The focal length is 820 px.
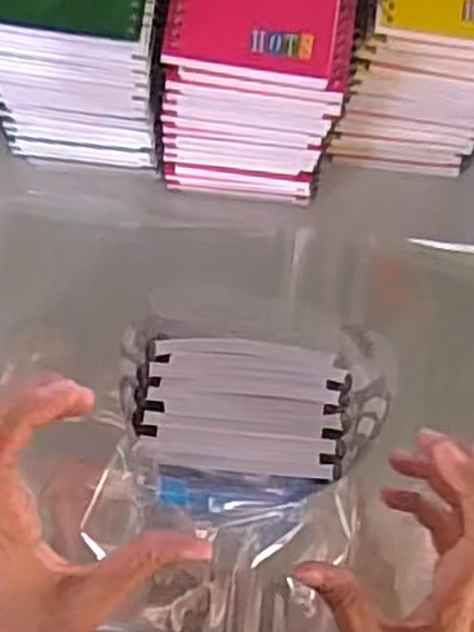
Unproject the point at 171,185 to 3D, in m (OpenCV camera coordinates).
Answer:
(-0.041, -0.077, 0.521)

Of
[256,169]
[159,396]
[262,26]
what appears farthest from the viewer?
[256,169]

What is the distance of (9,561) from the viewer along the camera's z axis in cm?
32.8

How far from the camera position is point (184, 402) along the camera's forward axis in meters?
0.371

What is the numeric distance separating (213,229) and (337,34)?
141mm

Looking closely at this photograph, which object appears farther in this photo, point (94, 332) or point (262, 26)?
point (94, 332)

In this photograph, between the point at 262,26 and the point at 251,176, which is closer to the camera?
the point at 262,26

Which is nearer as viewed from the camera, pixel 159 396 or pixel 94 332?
pixel 159 396

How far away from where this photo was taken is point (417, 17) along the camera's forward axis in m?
0.530

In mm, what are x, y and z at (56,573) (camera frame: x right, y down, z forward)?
(-77, 109, 336)

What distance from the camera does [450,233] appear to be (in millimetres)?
536

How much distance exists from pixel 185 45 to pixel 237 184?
0.114 m

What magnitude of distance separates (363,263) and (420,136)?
0.258 ft

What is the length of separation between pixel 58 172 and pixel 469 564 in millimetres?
333

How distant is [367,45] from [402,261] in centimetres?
13.6

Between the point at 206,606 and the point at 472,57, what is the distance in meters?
0.326

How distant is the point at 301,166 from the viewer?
0.499 meters

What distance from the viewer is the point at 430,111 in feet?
1.603

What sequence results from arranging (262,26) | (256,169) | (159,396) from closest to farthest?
(159,396)
(262,26)
(256,169)

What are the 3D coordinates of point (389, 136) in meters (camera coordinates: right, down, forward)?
(0.090, -0.104, 0.518)

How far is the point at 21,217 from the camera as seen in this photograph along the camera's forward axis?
502mm

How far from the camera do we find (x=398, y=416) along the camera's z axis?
51.3 centimetres

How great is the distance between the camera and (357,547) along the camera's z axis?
48.6 cm
